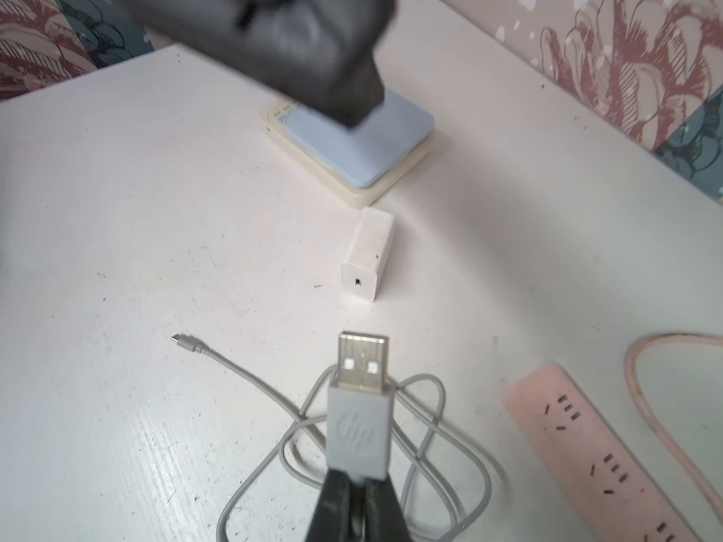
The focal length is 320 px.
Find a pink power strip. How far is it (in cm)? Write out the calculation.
Pixel: (648, 539)
Endpoints: (580, 512), (639, 465)
Size in pixels = √((639 − 580)² + (512 − 465)²) = 75 px
True size ≈ 5.0 cm
Depth = focal length × true size ÷ size in pixels = 320 × 5.0 ÷ 75 = 21.3 cm
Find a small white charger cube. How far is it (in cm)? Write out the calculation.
Pixel: (366, 257)
Endpoints: (349, 247), (386, 259)
Size in pixels = √((386 − 349)² + (259 − 247)²) = 39 px
True size ≈ 3.2 cm
Depth = focal length × true size ÷ size in pixels = 320 × 3.2 ÷ 39 = 26.3 cm
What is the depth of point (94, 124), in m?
0.397
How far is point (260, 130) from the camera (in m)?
0.394
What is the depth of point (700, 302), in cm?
30.4
